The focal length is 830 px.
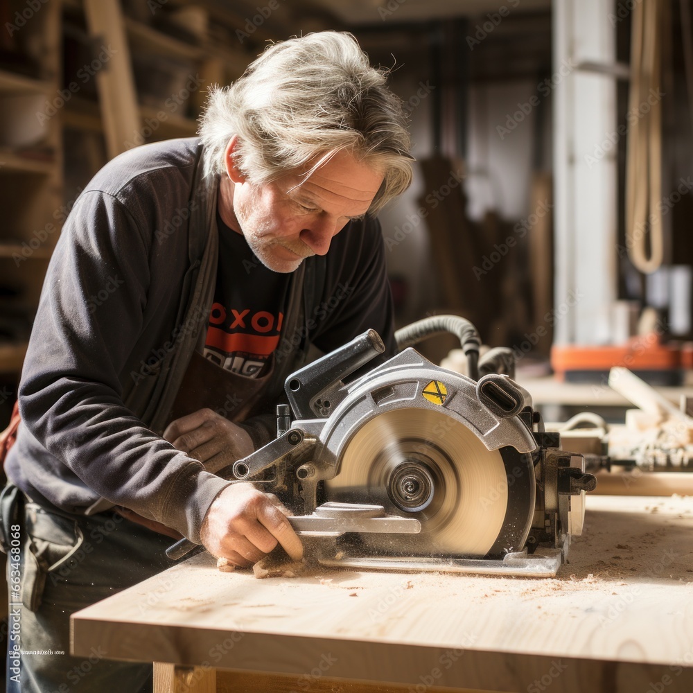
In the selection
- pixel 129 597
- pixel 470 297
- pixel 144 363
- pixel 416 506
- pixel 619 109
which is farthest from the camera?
pixel 470 297

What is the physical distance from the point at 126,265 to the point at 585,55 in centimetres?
318

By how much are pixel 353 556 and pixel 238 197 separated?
71 centimetres

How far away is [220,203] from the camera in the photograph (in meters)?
1.68

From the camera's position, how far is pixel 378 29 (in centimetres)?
721

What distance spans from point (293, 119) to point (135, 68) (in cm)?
352

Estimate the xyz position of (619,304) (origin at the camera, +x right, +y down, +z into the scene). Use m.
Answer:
(1.26, -0.19, 3.83)

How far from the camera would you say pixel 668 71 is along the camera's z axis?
459cm

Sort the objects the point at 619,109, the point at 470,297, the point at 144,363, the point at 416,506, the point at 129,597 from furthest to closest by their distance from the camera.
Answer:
the point at 470,297 → the point at 619,109 → the point at 144,363 → the point at 416,506 → the point at 129,597

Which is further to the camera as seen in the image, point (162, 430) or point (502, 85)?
point (502, 85)

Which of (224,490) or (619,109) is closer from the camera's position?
(224,490)

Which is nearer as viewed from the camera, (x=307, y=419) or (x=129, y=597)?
(x=129, y=597)

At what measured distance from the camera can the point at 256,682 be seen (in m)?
1.24

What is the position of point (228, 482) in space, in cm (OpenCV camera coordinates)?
(-18, 21, 126)

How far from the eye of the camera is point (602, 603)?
111 cm

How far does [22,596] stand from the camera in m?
1.65

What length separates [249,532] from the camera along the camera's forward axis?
1211 mm

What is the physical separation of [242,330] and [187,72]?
11.6ft

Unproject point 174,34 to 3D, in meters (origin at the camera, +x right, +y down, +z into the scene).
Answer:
(-0.99, -1.80, 4.79)

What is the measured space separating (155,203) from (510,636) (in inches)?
38.2

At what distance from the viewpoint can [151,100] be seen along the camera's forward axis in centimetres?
460

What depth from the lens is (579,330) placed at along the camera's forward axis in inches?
156

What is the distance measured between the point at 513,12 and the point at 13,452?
6.41 meters
